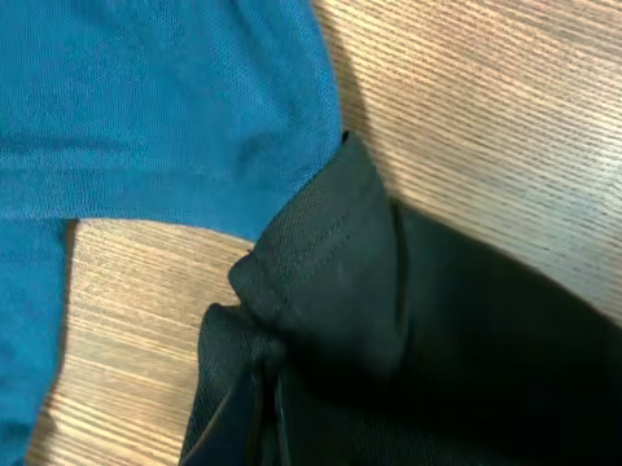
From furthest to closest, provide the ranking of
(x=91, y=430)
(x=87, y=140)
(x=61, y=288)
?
(x=91, y=430)
(x=61, y=288)
(x=87, y=140)

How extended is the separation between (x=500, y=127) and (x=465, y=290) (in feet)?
0.20

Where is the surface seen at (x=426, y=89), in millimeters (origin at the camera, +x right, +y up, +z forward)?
(40, 49, 149)

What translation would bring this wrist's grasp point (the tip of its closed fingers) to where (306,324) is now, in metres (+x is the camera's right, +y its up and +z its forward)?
(0.008, 0.003, 0.046)

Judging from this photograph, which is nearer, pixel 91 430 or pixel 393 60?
pixel 393 60

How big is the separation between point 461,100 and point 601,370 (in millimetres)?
116

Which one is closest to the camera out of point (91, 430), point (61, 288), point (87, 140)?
point (87, 140)

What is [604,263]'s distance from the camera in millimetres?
174

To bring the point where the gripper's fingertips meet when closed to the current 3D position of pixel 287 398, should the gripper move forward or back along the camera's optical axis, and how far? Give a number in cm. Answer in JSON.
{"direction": "back", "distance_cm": 2.1}

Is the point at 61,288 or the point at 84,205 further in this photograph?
the point at 61,288

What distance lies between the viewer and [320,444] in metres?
0.06

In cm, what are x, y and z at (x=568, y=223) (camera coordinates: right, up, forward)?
(9.7, 0.4, 16.7)

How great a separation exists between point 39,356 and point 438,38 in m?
0.21

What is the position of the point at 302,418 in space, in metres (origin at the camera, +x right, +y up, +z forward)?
(-0.001, -0.030, 0.067)

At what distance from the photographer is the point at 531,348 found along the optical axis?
0.17 metres

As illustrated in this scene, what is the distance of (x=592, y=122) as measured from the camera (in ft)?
0.51

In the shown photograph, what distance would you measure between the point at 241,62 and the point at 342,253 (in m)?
0.07

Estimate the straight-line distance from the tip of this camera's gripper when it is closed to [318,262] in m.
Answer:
0.05

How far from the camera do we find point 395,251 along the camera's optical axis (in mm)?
157

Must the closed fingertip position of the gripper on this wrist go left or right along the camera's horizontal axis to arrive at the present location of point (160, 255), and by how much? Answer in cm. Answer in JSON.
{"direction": "left", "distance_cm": 5.3}

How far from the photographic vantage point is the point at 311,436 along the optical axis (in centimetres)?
6.2

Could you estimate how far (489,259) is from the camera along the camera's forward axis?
6.64 inches

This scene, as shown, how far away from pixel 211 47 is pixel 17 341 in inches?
6.02

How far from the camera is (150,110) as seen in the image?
0.457ft

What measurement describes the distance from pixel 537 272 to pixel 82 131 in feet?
0.59

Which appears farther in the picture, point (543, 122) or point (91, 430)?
point (91, 430)

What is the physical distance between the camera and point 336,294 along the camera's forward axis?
14.4 centimetres
